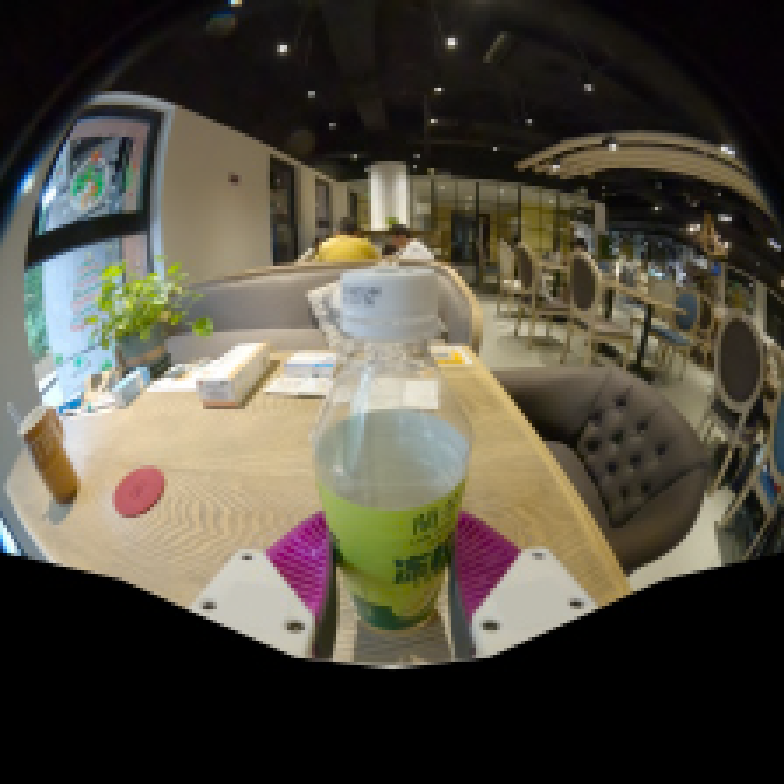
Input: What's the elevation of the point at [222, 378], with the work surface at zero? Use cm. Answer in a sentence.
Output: The point at [222, 378] is 5.0 cm above the work surface.
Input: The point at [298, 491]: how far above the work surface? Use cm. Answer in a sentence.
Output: The point at [298, 491] is 0.0 cm above the work surface.
